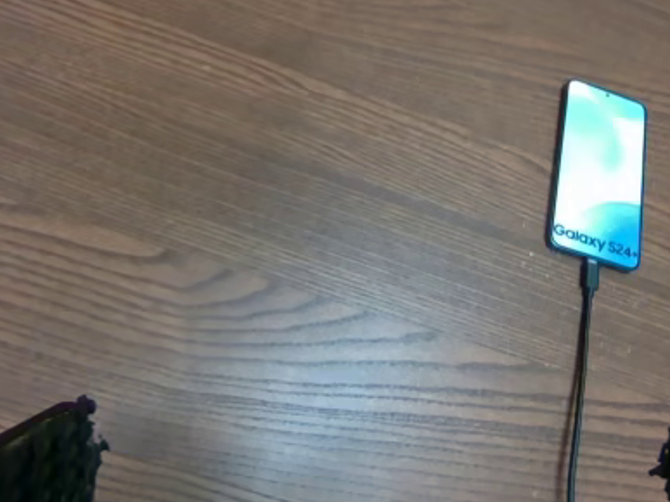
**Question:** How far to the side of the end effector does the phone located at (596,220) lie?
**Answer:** Right: 17.7 cm.

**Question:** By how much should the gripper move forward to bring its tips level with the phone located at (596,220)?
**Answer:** 32.1 cm.

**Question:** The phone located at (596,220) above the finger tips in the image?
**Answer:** Yes.

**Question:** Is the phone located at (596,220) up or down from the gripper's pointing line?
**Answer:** Down.

